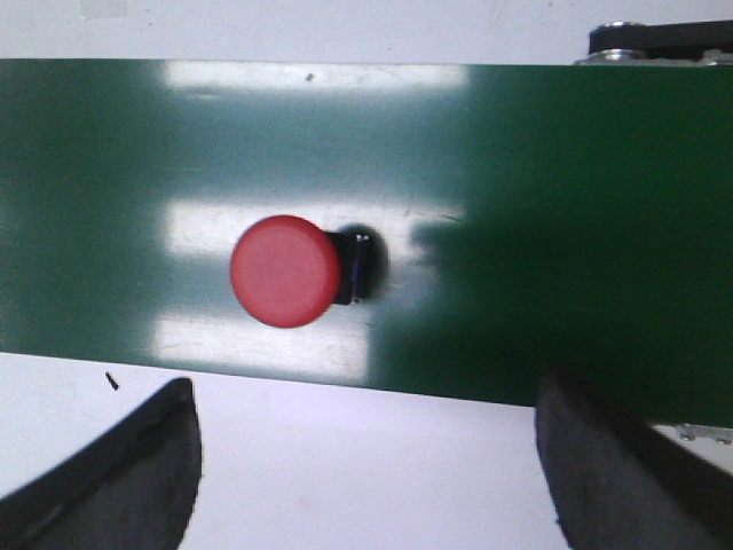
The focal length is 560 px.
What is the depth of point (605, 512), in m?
0.088
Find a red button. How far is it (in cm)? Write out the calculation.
Location: (283, 269)
Opposite edges: (285, 215), (285, 327)
Size in pixels = 327 − 215 = 112 px
True size ≈ 3.4 cm
Depth = focal length × true size / size in pixels = 560 × 3.4 / 112 = 17.0 cm
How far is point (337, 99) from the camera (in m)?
0.254
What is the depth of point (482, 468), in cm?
32.3
